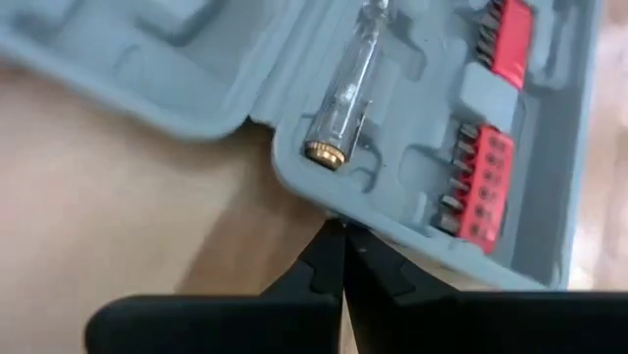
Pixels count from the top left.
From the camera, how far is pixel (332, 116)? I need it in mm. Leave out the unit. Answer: 106
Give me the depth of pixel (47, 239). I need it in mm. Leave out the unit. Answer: 87
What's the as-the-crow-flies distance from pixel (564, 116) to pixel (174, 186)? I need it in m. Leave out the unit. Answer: 0.169
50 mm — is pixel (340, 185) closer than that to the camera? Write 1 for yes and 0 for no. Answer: 0
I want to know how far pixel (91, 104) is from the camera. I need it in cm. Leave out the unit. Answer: 9.7
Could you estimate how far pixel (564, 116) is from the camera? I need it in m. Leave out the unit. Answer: 0.146
